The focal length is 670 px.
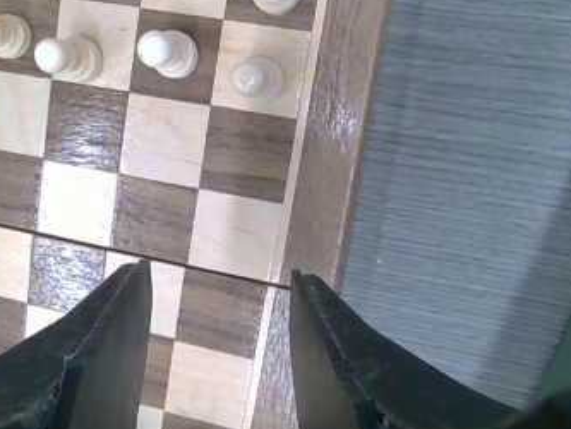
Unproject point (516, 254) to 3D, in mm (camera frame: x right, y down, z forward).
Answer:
(83, 15, 251)

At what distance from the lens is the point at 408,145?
25.0 cm

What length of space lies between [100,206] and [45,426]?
7.23 inches

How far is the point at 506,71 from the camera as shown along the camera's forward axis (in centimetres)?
24.1

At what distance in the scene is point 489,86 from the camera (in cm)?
24.3

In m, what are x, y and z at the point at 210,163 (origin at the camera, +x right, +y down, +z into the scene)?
(-0.027, -0.018, 0.235)

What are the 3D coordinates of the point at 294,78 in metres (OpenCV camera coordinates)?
(0.003, -0.046, 0.227)

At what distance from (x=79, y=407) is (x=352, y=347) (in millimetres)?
40

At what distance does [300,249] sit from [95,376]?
0.150 meters

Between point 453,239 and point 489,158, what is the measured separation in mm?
32

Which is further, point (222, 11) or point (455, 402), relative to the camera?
point (222, 11)

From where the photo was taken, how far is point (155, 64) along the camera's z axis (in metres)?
0.207

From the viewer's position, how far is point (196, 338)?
0.810ft

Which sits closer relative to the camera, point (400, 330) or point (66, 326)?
point (66, 326)

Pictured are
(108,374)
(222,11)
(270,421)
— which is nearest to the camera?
(108,374)

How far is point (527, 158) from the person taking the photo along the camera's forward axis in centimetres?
24.5

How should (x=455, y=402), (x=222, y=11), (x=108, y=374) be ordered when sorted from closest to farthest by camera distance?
1. (x=455, y=402)
2. (x=108, y=374)
3. (x=222, y=11)

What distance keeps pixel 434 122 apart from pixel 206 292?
103mm

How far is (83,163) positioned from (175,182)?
0.036 m

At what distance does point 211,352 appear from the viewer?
247 mm

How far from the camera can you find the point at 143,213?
9.51 inches

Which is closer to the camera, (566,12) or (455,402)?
(455,402)

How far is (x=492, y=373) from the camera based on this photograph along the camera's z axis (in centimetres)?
25.9
